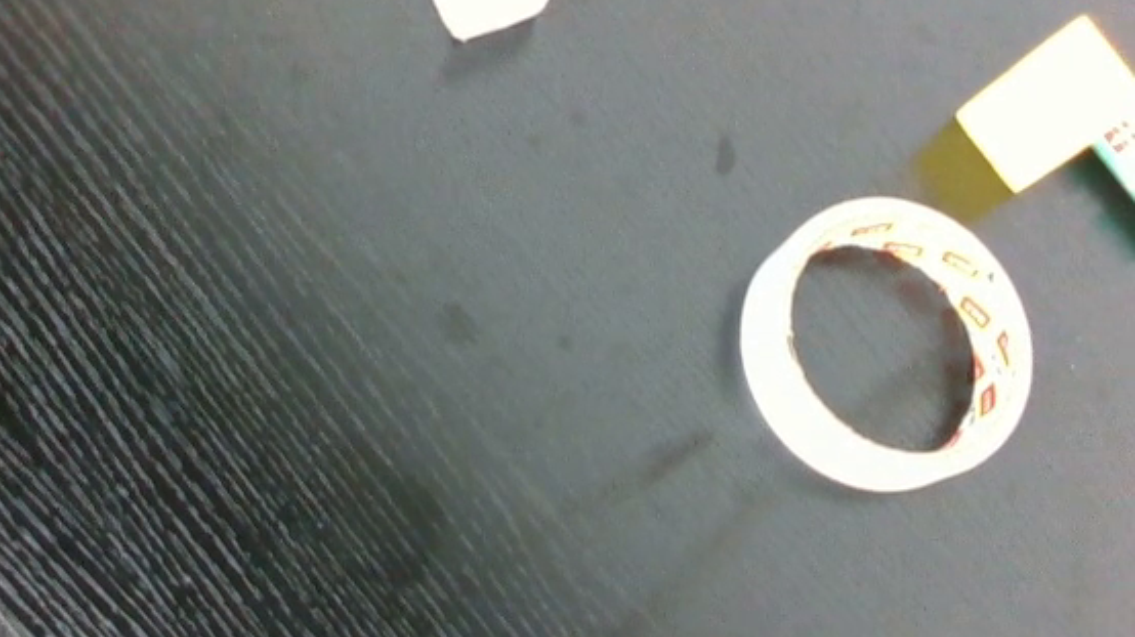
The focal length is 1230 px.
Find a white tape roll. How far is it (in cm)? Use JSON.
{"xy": [904, 228], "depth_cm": 41.6}
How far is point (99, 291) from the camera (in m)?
0.364
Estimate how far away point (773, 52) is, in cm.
43.6
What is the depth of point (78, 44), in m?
0.377
